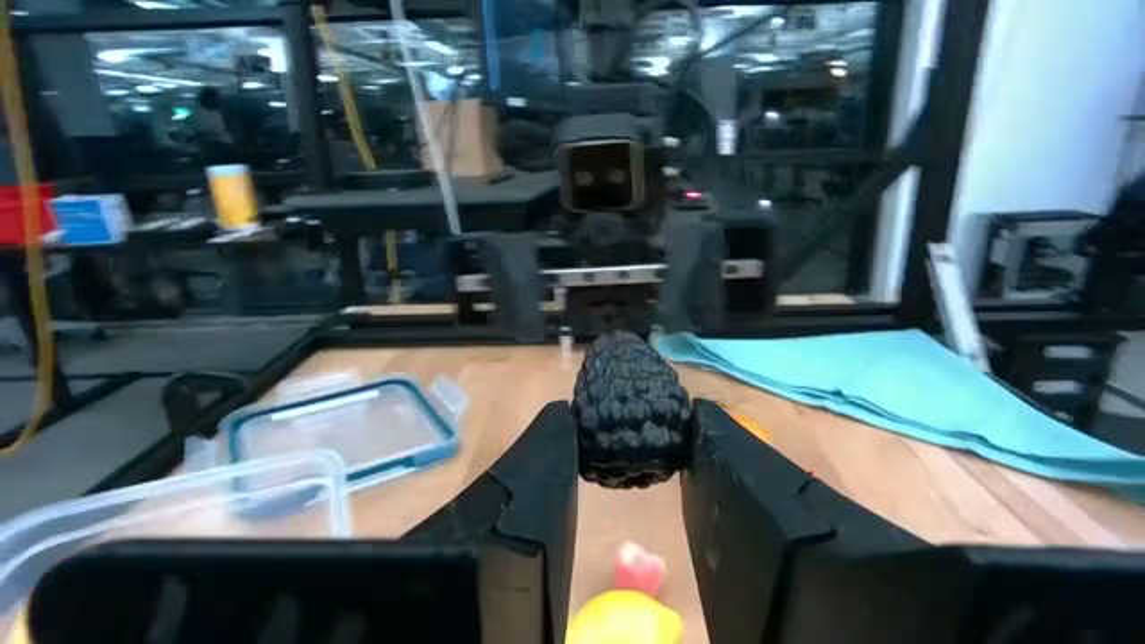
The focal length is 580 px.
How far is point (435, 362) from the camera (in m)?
0.660
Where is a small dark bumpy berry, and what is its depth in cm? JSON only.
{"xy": [630, 396], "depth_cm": 9.6}
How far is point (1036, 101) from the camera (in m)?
2.893
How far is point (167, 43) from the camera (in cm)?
311.8
